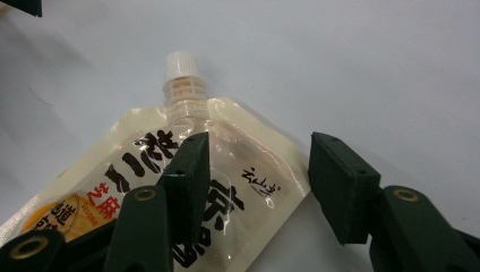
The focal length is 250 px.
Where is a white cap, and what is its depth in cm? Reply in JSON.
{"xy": [182, 68], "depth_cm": 12.6}
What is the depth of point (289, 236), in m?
0.100
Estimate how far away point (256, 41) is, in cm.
15.0
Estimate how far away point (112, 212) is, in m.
0.099
